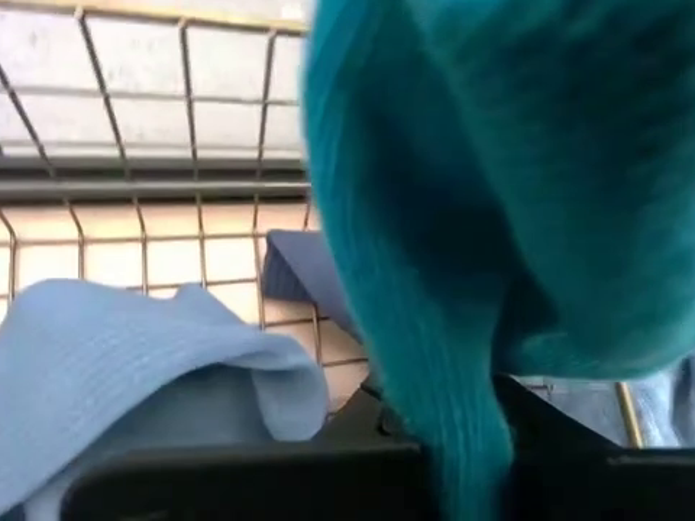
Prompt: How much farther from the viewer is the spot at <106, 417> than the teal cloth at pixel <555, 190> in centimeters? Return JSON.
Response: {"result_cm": 11.2}

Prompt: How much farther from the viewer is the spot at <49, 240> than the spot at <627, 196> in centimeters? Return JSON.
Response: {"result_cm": 19.1}

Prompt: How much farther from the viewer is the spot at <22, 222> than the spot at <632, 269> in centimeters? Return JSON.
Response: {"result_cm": 18.6}

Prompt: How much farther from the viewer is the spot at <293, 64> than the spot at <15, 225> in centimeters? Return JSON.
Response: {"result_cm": 6.3}

